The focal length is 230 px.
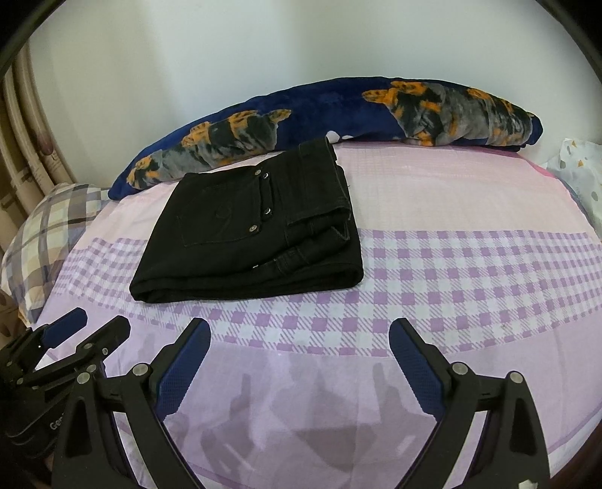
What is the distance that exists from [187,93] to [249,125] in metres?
0.271

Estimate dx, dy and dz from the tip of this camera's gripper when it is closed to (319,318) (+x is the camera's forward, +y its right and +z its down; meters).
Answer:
(0.062, 0.015, 0.017)

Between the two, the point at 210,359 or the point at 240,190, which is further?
the point at 240,190

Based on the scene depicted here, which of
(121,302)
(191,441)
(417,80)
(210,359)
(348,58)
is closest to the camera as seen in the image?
(191,441)

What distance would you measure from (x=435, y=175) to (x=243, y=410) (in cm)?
38.2

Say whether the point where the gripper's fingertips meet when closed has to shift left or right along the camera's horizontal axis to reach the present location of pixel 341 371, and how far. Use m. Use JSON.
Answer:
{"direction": "right", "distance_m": 0.030}

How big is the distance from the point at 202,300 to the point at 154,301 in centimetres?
6.7

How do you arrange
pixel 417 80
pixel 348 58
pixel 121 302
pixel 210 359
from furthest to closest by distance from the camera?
pixel 348 58 → pixel 417 80 → pixel 121 302 → pixel 210 359

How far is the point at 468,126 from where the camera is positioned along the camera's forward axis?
0.304 meters

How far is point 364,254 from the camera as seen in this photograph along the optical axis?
227 millimetres

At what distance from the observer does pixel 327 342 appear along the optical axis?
0.576 ft

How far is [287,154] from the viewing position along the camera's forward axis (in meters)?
0.278

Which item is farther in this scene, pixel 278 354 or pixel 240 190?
pixel 240 190

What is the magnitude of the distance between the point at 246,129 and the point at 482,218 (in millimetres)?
409

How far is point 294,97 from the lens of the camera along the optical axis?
35.3cm

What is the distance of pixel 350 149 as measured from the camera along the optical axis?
1.250 feet

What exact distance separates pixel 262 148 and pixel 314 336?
364 mm

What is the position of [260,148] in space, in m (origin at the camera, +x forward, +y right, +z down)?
(0.408, -0.075, -0.206)

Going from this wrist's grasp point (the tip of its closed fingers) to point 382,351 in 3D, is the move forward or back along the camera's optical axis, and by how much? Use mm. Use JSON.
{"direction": "forward", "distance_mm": 31}

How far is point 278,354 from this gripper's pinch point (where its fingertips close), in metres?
0.067

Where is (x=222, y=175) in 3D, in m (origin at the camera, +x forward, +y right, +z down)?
(0.323, -0.117, -0.121)

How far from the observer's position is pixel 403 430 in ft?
0.380

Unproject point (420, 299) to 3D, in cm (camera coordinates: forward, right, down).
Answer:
(18.3, 10.6, 3.9)

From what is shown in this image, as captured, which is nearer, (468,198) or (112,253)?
(468,198)

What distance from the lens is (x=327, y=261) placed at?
7.76 inches

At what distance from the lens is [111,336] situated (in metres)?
0.113

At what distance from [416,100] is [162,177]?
54.3 centimetres
